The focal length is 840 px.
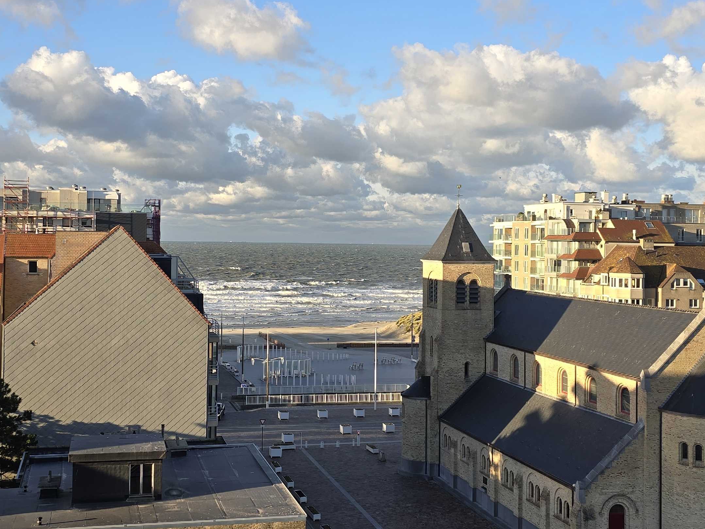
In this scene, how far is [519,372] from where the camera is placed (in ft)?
184

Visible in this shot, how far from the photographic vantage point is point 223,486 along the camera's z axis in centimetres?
3321

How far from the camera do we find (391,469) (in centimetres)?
6170

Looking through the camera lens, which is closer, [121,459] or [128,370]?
[121,459]

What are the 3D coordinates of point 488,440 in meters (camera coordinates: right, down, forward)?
(8.19, 10.67, 52.13)

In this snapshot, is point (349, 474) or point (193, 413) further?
point (349, 474)

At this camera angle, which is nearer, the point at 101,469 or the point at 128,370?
the point at 101,469

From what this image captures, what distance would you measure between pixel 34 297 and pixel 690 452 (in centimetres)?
3398

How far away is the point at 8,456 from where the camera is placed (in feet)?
128

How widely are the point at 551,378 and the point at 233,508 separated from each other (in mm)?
27387

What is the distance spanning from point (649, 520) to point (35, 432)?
31643 mm

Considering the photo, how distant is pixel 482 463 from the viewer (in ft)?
173

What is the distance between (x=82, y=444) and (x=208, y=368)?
623 inches

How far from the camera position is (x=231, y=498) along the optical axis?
31.6 meters

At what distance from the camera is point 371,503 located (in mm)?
52706

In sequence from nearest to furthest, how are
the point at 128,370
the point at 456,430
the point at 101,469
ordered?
the point at 101,469 < the point at 128,370 < the point at 456,430

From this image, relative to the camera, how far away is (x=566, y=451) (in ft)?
150

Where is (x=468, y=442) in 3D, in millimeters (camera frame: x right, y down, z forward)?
(7337, 11323, 54547)

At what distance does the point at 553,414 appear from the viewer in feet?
164

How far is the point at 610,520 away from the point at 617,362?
27.4 feet

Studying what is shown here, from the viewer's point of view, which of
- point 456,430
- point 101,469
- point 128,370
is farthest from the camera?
point 456,430

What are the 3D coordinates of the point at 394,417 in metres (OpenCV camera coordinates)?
(3.84, 14.32, 79.92)

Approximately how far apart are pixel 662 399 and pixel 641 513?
18.6 ft
